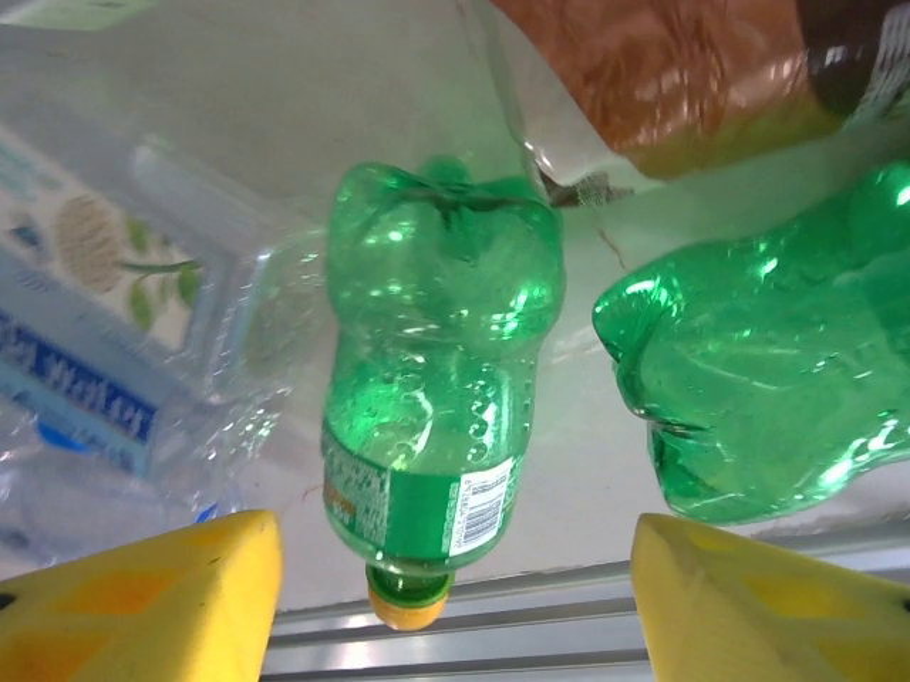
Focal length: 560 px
Are my finger tips less than 9 centimetres off from the bright green bottle near [435, 382]?
Yes.

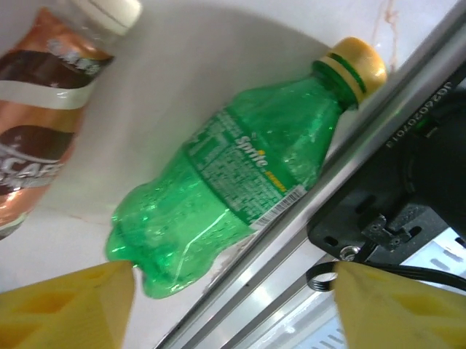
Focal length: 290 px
Are my finger tips less than 5 centimetres off from the brown bottle near [40, 109]?
No.

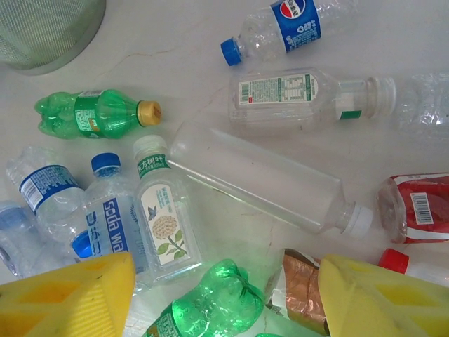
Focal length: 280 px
Are my finger tips less than 35 centimetres off from the crushed green bottle near [210, 302]?
Yes.

